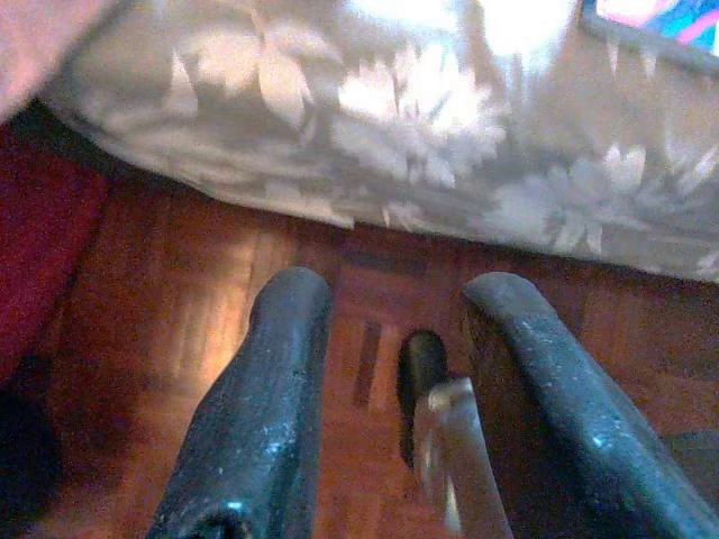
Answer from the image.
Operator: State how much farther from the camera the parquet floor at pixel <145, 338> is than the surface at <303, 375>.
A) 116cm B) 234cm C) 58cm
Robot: C
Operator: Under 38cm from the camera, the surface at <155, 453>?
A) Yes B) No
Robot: B
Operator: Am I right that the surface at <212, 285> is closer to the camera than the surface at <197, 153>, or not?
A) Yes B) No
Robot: B
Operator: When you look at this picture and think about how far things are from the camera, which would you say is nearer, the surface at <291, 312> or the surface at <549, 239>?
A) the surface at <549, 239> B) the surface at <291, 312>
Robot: B
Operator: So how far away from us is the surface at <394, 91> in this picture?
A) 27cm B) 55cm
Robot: A
